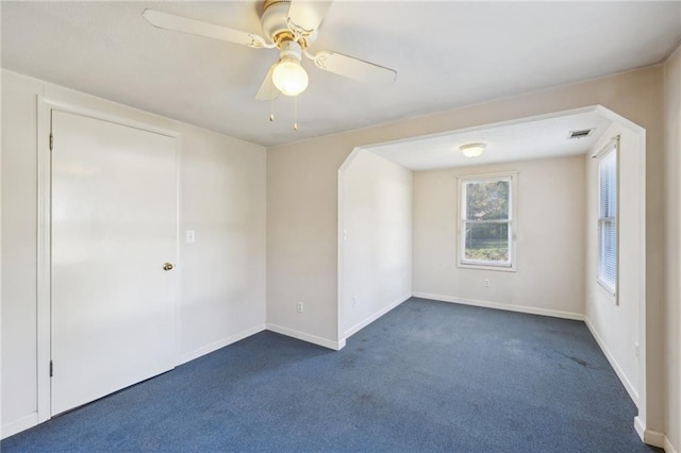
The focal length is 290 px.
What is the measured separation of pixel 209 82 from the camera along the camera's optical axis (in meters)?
2.02

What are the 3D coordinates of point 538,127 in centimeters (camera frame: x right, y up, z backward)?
(196, 98, -284)

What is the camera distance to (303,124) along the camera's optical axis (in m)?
2.93

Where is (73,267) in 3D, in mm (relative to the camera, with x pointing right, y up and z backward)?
(-2005, -308, -2170)

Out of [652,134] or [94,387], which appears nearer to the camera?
[652,134]

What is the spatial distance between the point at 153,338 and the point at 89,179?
57.6 inches

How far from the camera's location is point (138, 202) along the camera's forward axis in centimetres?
252

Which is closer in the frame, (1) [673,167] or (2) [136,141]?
(1) [673,167]

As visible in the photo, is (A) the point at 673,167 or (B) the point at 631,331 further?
(B) the point at 631,331

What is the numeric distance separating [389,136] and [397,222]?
216 cm

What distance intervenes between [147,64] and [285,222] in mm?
2113

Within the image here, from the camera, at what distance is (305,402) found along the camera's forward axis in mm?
2244

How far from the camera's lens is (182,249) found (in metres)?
2.85

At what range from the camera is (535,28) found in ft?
4.79

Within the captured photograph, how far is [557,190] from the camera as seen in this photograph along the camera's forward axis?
4.25 meters

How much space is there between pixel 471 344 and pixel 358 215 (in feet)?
6.59

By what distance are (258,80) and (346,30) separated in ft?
2.56

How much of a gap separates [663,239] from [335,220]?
2.51m

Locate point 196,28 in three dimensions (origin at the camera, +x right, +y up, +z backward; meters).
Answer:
(-0.58, 0.80, -1.17)

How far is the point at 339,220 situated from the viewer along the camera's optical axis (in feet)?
10.5

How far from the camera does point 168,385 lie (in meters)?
2.48

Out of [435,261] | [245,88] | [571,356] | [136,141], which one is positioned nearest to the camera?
[245,88]

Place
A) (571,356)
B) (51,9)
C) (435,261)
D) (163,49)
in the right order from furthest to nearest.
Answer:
(435,261) > (571,356) > (163,49) > (51,9)
